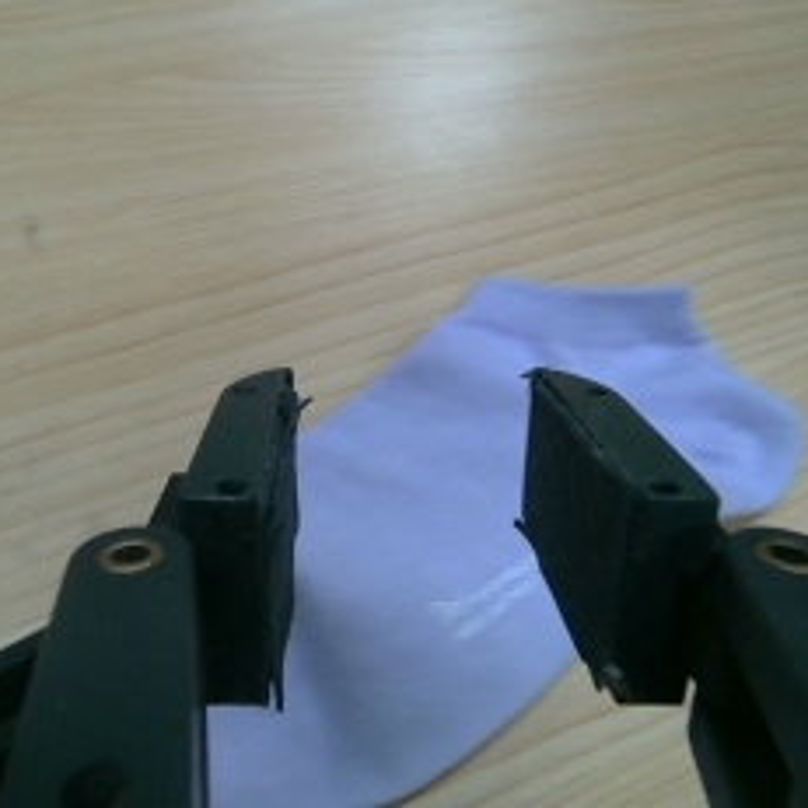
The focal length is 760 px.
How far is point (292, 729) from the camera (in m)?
0.15
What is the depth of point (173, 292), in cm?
21.9
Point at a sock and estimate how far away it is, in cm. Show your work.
Pixel: (431, 645)
Endpoints: (340, 411), (560, 674)
Size in pixels = sqrt((560 - 340)^2 + (674 - 411)^2) = 343 px
Real size ≈ 8.0 cm
Distance = focal length * real size / size in pixels = 760 * 8.0 / 343 = 17.7 cm
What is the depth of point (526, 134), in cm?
27.1
